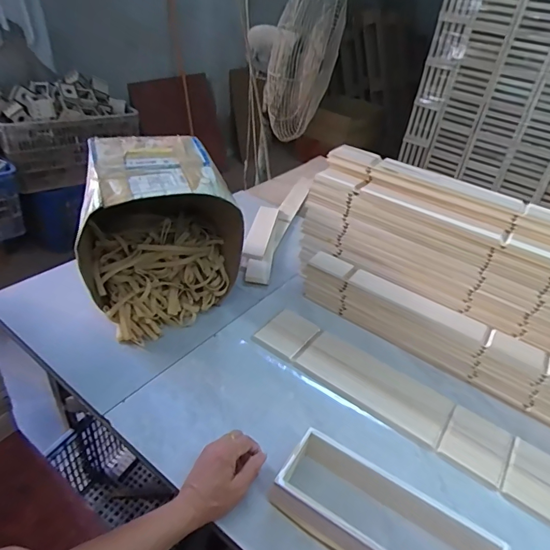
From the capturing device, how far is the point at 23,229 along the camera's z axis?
190.5 cm

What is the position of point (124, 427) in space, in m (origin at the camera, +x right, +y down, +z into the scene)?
(-0.233, 0.235, 0.642)

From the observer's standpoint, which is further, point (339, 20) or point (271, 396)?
point (339, 20)

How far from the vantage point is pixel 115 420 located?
649 millimetres

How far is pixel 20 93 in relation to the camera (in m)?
1.710

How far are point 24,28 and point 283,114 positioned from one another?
4.074 feet

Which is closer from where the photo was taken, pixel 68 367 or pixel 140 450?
pixel 140 450

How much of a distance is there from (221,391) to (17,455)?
46.5cm

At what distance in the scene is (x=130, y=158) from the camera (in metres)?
0.776

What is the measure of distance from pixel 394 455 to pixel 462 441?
13.0cm

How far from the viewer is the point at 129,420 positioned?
652 millimetres

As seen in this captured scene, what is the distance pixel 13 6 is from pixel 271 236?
5.346 ft

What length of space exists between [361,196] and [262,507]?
0.585 metres

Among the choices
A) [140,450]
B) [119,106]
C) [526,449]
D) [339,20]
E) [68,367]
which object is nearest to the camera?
[140,450]

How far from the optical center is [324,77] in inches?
61.62

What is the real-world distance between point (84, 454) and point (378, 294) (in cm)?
91.7

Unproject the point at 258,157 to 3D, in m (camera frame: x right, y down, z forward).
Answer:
(-0.070, -0.490, 1.735)

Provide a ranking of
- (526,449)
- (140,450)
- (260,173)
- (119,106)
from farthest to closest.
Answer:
(119,106) → (260,173) → (526,449) → (140,450)

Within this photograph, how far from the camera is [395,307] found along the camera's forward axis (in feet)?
2.864

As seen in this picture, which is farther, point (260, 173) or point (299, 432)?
point (260, 173)

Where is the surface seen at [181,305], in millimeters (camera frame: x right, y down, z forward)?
(-190, 63, 842)

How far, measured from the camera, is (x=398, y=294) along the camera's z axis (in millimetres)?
863

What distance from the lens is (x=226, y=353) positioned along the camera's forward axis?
2.555 feet
